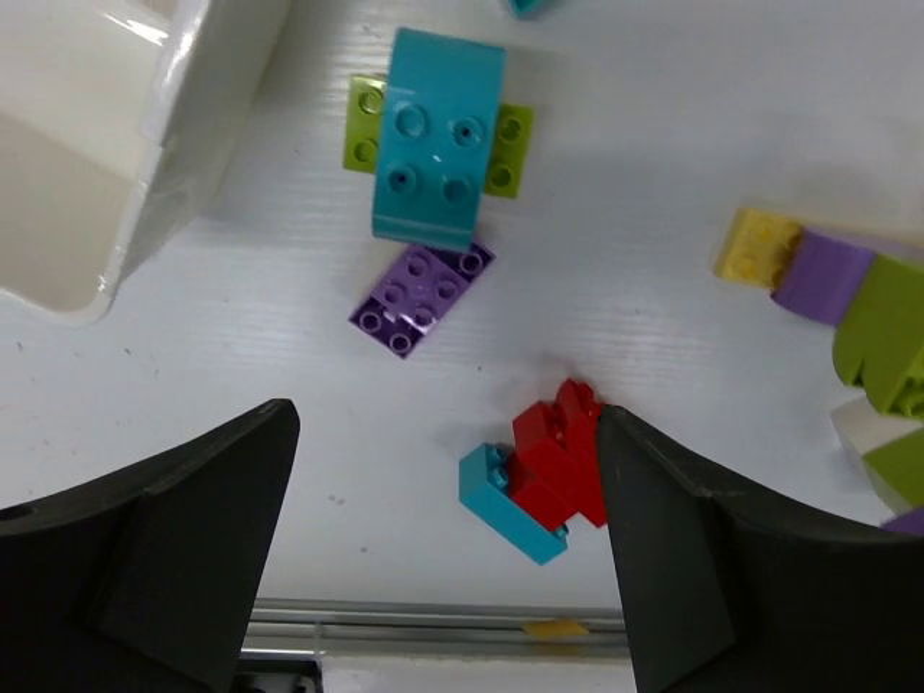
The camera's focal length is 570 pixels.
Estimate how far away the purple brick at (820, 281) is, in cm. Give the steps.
Physical size ≈ 3.2 cm
Opposite edges: (804, 317), (840, 240)
Apparent size = √((840 - 804)² + (317 - 240)²) = 85 px
Depth = focal length × physical size / apparent size = 570 × 3.2 / 85 = 21.5 cm
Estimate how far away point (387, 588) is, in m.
0.352
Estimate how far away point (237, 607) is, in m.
0.115
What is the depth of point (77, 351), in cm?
27.5
